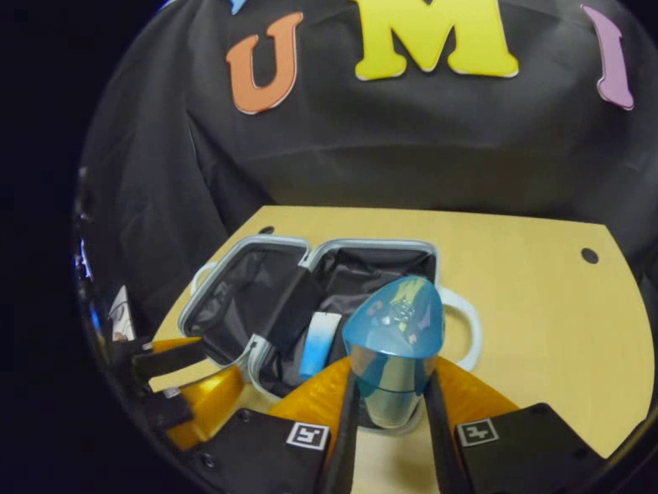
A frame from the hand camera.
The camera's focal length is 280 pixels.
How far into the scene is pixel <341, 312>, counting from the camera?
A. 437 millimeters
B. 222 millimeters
A
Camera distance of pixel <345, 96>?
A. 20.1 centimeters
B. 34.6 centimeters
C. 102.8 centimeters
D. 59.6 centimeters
D
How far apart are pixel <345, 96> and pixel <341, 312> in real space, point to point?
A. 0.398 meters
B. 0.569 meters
B
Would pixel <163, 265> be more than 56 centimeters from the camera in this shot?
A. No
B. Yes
B
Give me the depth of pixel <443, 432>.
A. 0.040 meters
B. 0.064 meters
B
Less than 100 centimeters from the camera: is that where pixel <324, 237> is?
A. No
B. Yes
B
